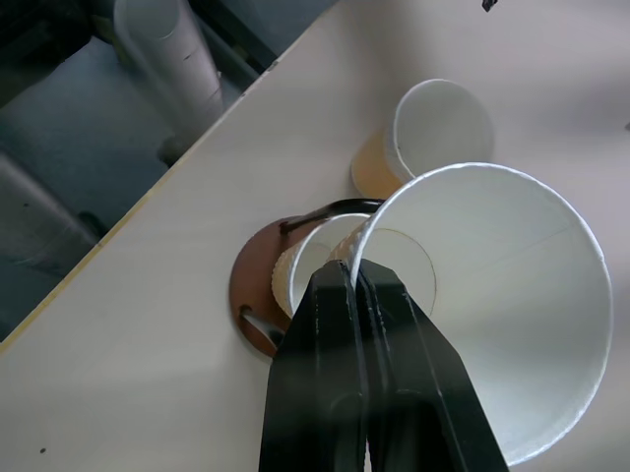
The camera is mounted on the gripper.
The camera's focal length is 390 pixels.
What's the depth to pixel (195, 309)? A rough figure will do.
10 inches
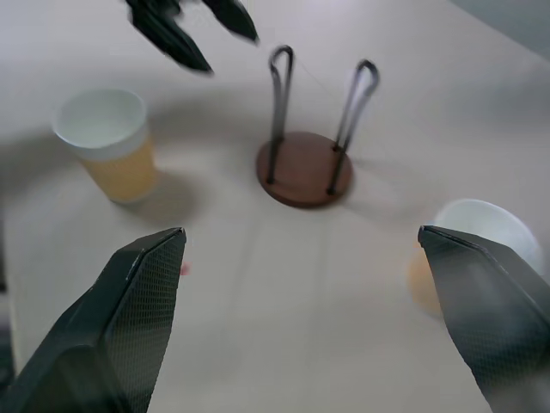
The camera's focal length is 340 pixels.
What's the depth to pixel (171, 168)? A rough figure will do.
14 inches
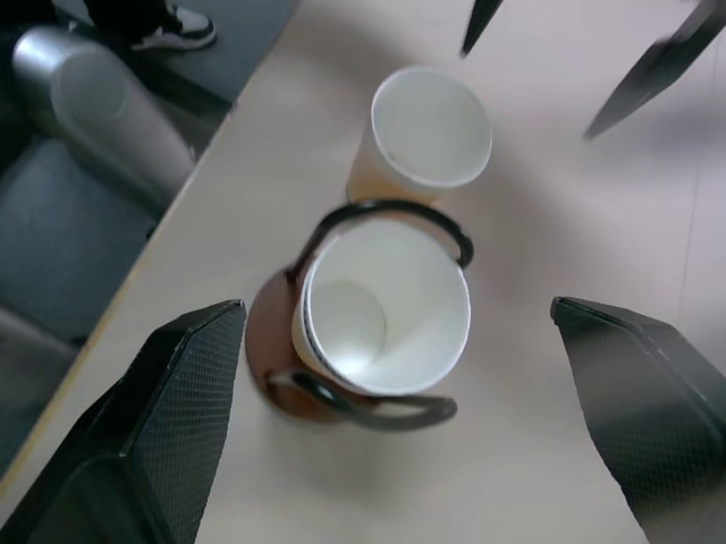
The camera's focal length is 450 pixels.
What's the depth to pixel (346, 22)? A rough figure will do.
14 inches
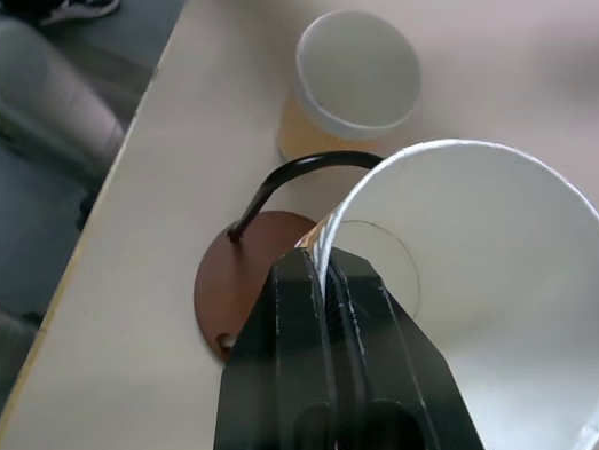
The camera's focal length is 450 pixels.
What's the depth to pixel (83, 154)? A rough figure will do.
18 inches
